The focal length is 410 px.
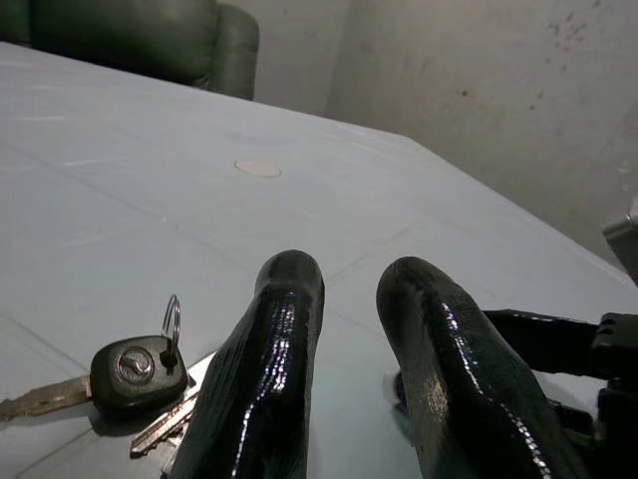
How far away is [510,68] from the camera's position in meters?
0.84

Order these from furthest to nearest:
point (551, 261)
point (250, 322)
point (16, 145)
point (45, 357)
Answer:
1. point (551, 261)
2. point (16, 145)
3. point (45, 357)
4. point (250, 322)

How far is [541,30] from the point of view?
795 millimetres

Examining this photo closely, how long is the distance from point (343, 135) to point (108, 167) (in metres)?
0.47

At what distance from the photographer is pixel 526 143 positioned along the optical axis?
2.642 feet

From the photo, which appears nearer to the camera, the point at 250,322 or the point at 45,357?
the point at 250,322

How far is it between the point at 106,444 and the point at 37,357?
0.05 meters

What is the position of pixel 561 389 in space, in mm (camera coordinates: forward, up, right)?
(227, -87, 137)

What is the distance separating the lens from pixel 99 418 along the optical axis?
145mm

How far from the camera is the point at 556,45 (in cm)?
77.1

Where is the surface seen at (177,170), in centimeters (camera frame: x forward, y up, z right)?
(37.0, 6.3, -13.6)

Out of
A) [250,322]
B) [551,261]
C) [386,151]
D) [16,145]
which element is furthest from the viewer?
[386,151]

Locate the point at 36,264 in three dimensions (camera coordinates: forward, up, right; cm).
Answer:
(20.7, -1.4, -15.2)

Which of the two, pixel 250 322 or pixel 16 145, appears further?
pixel 16 145

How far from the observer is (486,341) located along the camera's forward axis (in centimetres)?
6.6

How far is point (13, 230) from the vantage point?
0.23m

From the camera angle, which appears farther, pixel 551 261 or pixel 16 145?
pixel 551 261

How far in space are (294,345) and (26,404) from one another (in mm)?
134

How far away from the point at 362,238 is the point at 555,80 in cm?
67.2

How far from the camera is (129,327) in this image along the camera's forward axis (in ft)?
0.61

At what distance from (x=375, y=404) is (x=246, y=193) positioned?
23.4 cm

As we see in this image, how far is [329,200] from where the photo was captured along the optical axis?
1.328 feet

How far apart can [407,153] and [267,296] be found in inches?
28.83
